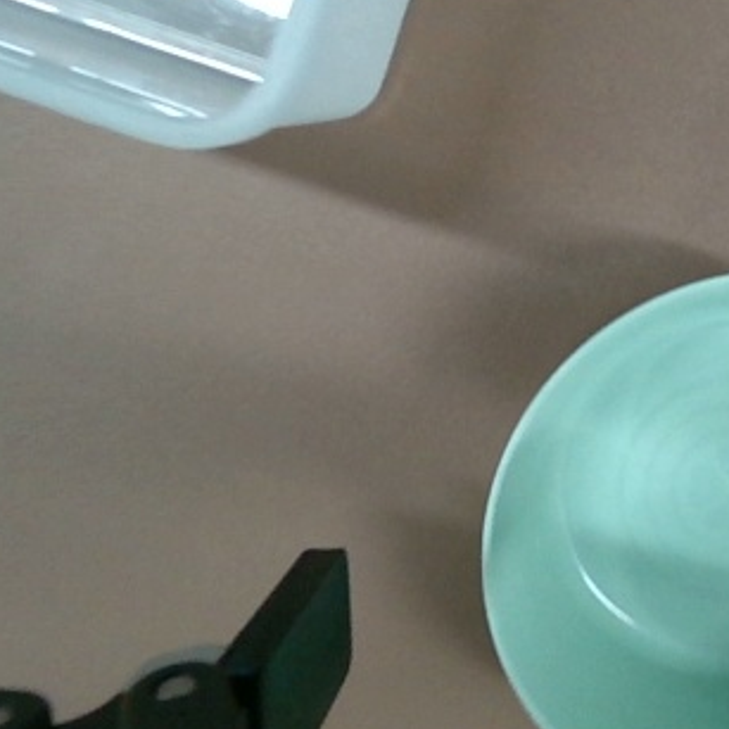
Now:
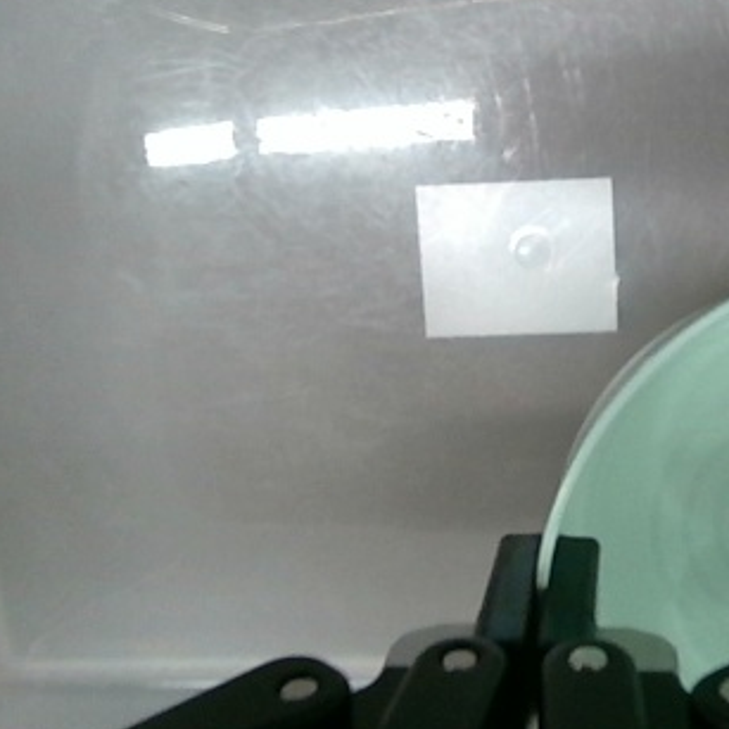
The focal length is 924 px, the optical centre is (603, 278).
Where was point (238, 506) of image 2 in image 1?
out of view
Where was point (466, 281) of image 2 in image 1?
out of view
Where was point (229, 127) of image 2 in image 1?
out of view
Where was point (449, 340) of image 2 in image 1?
out of view
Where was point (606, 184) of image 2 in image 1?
out of view
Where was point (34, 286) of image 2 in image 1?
out of view
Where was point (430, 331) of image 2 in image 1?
out of view
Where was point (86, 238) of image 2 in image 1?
out of view
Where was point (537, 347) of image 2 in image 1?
out of view
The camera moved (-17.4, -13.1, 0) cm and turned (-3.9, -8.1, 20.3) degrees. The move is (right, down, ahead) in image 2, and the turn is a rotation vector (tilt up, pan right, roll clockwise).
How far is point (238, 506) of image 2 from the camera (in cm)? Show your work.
Same point in image 1: out of view, so can't triangulate
Estimated depth ≈ 22.4 cm
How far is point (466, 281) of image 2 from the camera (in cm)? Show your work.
Same point in image 1: out of view, so can't triangulate
Estimated depth ≈ 21.3 cm
